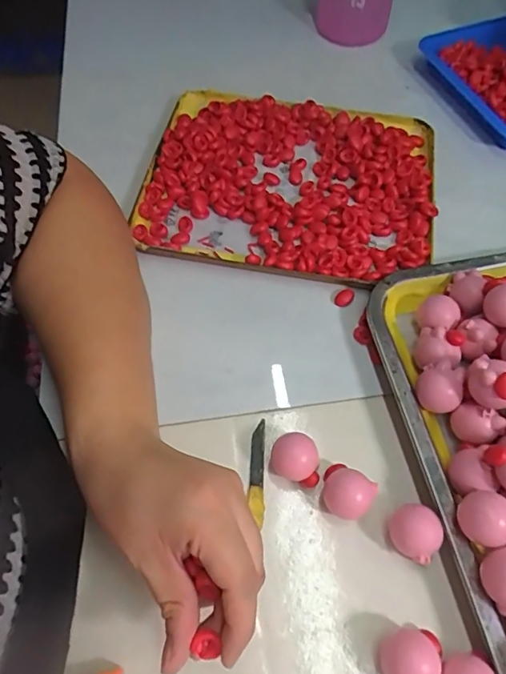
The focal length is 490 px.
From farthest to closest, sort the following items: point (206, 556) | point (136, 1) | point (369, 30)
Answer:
point (136, 1) → point (369, 30) → point (206, 556)

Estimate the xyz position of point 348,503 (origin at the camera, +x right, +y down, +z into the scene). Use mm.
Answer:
(57, 99, 292)

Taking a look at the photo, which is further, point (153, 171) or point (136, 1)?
point (136, 1)

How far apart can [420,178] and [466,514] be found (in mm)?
280

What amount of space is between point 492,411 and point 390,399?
0.07 meters

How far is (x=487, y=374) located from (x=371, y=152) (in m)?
0.25

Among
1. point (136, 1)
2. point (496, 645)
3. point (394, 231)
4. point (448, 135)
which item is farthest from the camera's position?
point (136, 1)

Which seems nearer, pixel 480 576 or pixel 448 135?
pixel 480 576

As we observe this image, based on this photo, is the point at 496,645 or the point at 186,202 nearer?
the point at 496,645

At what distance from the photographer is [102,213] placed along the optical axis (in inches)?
13.86

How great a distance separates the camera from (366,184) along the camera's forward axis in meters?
0.43

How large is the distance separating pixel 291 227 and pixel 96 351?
20.0cm

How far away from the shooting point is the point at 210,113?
1.573 ft

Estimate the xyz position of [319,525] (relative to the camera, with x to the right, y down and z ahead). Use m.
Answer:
(0.041, 0.117, 0.305)

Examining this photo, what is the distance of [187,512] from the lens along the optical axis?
22.2 centimetres

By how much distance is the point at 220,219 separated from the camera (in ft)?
1.40

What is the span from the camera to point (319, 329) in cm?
36.9

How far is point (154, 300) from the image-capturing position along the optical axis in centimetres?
37.8

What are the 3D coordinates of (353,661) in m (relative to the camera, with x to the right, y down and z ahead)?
(0.055, 0.179, 0.270)

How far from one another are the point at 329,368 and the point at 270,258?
0.10m

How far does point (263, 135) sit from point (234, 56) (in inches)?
19.50

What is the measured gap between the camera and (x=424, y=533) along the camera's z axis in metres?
0.28

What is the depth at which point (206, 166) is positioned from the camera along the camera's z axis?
0.46 metres
